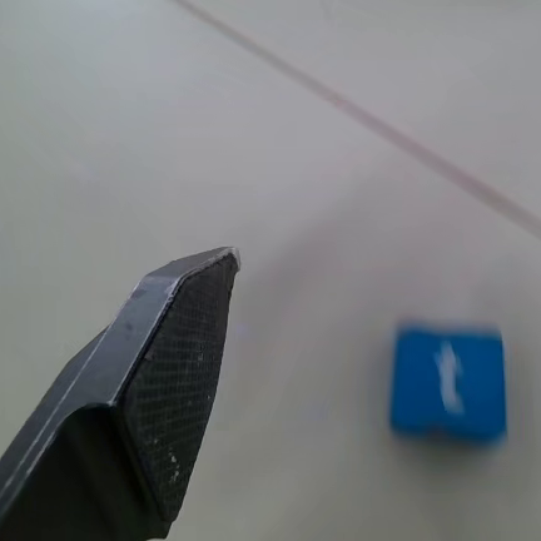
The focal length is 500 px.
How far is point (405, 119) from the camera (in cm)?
19.5
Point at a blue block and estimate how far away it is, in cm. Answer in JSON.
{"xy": [450, 391], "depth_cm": 11.5}
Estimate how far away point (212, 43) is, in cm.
22.8
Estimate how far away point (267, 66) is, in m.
0.22
